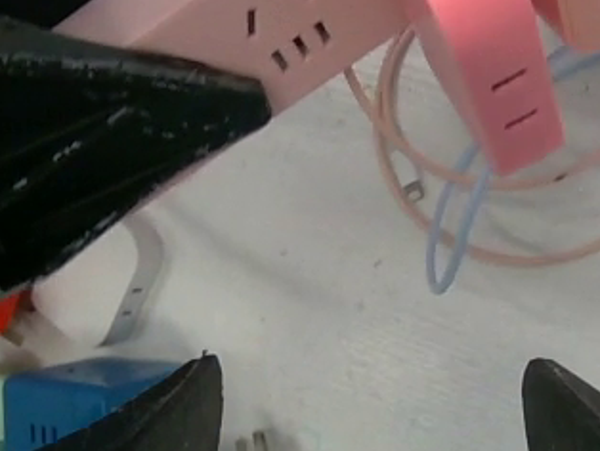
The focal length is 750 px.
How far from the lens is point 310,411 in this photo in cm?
31.9

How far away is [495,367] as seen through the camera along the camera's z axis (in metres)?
0.278

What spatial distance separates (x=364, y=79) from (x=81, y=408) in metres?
0.174

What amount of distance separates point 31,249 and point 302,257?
153 mm

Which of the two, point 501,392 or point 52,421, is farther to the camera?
point 52,421

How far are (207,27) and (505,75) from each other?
0.072 metres

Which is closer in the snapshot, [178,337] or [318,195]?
[318,195]

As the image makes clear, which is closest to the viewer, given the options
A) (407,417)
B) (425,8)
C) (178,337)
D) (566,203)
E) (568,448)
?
(568,448)

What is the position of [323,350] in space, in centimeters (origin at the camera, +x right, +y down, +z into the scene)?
(1.0, 5.3, 31.6)

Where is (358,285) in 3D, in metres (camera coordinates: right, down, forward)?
(0.024, 0.025, 0.307)

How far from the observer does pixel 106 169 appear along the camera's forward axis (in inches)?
7.21

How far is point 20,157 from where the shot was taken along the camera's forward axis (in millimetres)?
169

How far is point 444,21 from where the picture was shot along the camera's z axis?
0.431 feet

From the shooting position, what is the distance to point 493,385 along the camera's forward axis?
278mm

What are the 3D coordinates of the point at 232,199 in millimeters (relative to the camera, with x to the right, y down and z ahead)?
(-29, -11, 339)

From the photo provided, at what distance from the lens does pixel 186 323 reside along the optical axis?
35.2 centimetres

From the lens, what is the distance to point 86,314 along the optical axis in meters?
0.362

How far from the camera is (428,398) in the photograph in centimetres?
29.1

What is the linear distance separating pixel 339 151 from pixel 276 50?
0.126 meters

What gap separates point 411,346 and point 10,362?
0.228 metres

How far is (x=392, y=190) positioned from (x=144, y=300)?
5.41 inches

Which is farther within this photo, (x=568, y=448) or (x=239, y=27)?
(x=239, y=27)

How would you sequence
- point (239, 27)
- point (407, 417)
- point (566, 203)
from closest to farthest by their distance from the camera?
point (239, 27), point (566, 203), point (407, 417)
